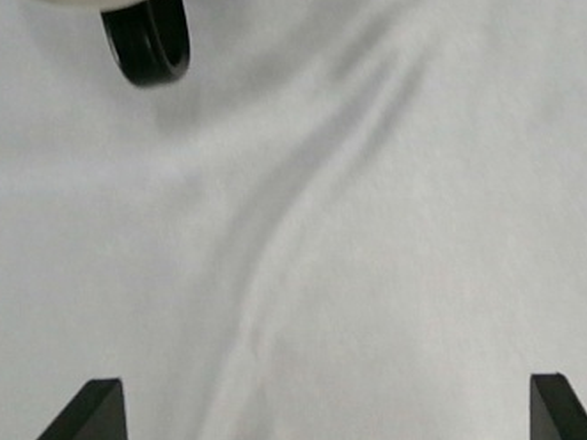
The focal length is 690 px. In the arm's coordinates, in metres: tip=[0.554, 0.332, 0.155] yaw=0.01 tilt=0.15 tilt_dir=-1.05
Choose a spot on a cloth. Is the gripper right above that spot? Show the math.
Cloth: at (541, 98)
Where the gripper would land: (321, 185)
Error right in the picture ≈ 0.099 m
Error up in the picture ≈ 0.037 m
Picture right, in the arm's axes = (cos(yaw), sin(yaw)) = (cos(0.01), sin(0.01)) = (1.000, 0.010)
Picture up, in the arm's axes = (-sin(yaw), cos(yaw)) = (-0.010, 1.000)
Move = error right × picture right + error up × picture up = 0.099 × (1.000, 0.010) + 0.037 × (-0.010, 1.000) = (0.099, 0.038) m
Goal = tip + move = (0.554, 0.332) + (0.099, 0.038) = (0.653, 0.370) m
Distance to move = √(0.099² + 0.038²) = 0.106 m
Lined up (within 0.02 m)? 0.106 ≥ 0.02, so no
